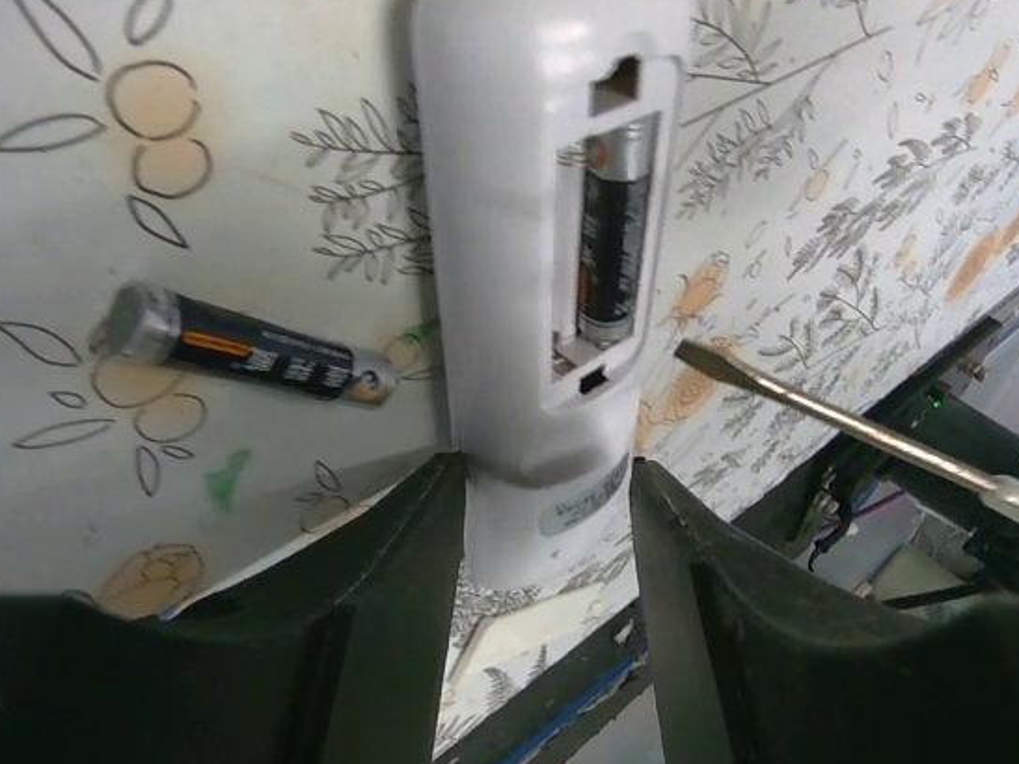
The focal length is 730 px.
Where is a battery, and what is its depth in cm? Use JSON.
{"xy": [151, 327], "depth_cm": 8.8}
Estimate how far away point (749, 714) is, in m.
0.061
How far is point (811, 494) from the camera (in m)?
0.393
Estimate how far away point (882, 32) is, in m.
0.180
